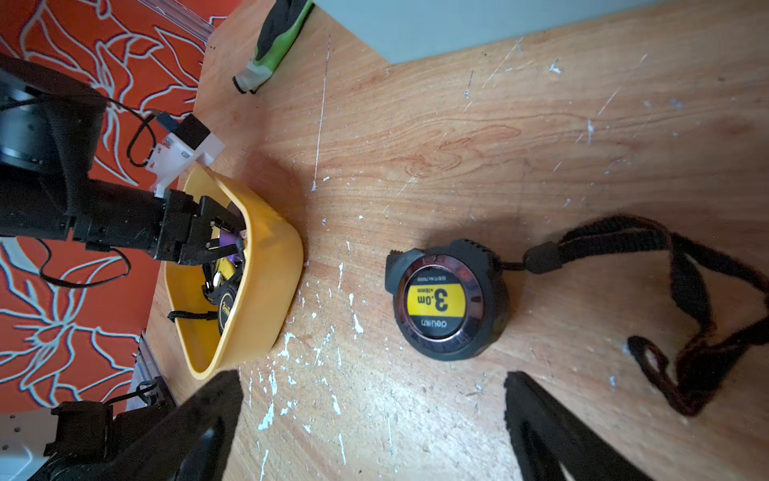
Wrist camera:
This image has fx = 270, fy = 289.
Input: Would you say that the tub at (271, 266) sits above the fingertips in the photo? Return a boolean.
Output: true
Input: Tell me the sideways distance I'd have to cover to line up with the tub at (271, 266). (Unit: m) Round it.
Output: 0.10 m to the left
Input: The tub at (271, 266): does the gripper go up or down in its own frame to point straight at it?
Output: down
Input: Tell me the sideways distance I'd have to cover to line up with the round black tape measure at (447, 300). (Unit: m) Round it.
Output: 0.04 m to the right
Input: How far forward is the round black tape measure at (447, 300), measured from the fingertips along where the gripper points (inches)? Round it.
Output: approx. 2 in
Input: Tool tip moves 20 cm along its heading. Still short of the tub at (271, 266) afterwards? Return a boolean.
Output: false
